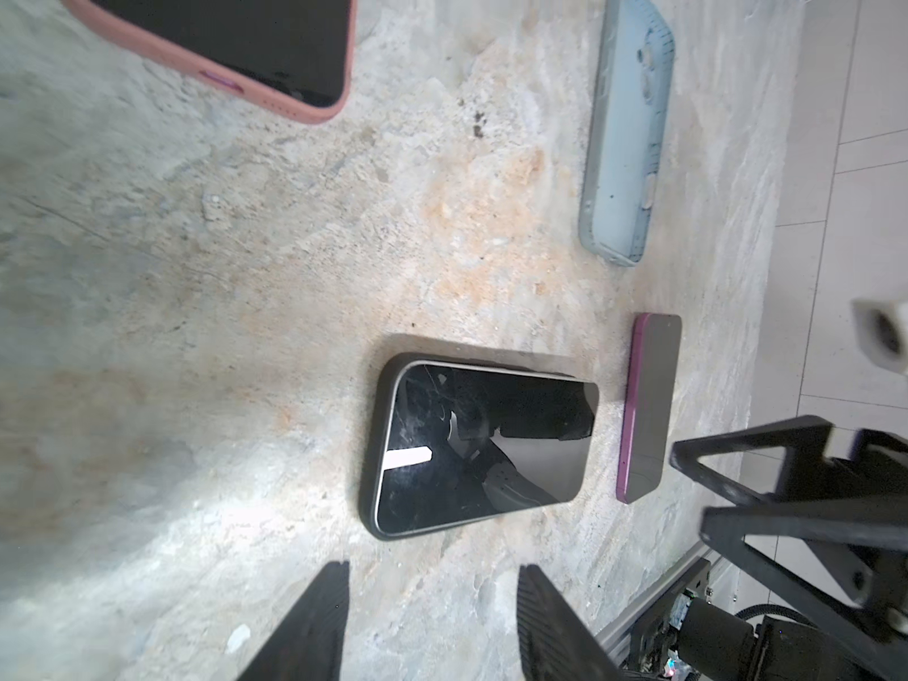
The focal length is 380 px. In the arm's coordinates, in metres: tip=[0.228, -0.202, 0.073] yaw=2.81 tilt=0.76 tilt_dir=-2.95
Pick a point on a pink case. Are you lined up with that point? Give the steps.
Pink case: pixel (238, 53)
Where the gripper would land if lowered vertically: (316, 487)
Gap right in the picture ~ -0.022 m
Gap up in the picture ~ 0.130 m
Picture right, in the arm's axes = (cos(yaw), sin(yaw)) = (cos(2.81), sin(2.81)) = (-0.946, 0.326)
Picture up, in the arm's axes = (-sin(yaw), cos(yaw)) = (-0.326, -0.946)
Move = gap right * picture right + gap up * picture up = -0.022 * (-0.946, 0.326) + 0.130 * (-0.326, -0.946) = (-0.022, -0.130) m
Goal = tip + move = (0.228, -0.202) + (-0.022, -0.130) = (0.206, -0.332) m
Length of the move = sqrt((-0.022)**2 + (-0.130)**2) = 0.132 m
Lined up (within 0.02 m)? 0.132 >= 0.02, so no
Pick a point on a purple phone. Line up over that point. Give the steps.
Purple phone: pixel (651, 406)
Where the gripper would land if lowered vertically: (316, 487)
Gap right in the picture ~ 0.283 m
Gap up in the picture ~ -0.010 m, ignoring height (the point only appears above the landing spot because of the viewpoint)
Picture right, in the arm's axes = (cos(yaw), sin(yaw)) = (cos(2.81), sin(2.81)) = (-0.946, 0.326)
Picture up, in the arm's axes = (-sin(yaw), cos(yaw)) = (-0.326, -0.946)
Move = gap right * picture right + gap up * picture up = 0.283 * (-0.946, 0.326) + (-0.010) * (-0.326, -0.946) = (-0.264, 0.102) m
Goal = tip + move = (0.228, -0.202) + (-0.264, 0.102) = (-0.036, -0.100) m
Length of the move = sqrt((-0.264)**2 + 0.102**2) = 0.283 m
Lined up to begin with (within 0.02 m)? 0.283 >= 0.02, so no
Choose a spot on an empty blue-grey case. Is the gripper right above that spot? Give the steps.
Empty blue-grey case: pixel (625, 135)
Where the gripper would land if lowered vertically: (316, 487)
Gap right in the picture ~ 0.215 m
Gap up in the picture ~ 0.171 m
Picture right, in the arm's axes = (cos(yaw), sin(yaw)) = (cos(2.81), sin(2.81)) = (-0.946, 0.326)
Picture up, in the arm's axes = (-sin(yaw), cos(yaw)) = (-0.326, -0.946)
Move = gap right * picture right + gap up * picture up = 0.215 * (-0.946, 0.326) + 0.171 * (-0.326, -0.946) = (-0.259, -0.092) m
Goal = tip + move = (0.228, -0.202) + (-0.259, -0.092) = (-0.031, -0.294) m
Length of the move = sqrt((-0.259)**2 + (-0.092)**2) = 0.275 m
Lined up (within 0.02 m)? 0.275 >= 0.02, so no
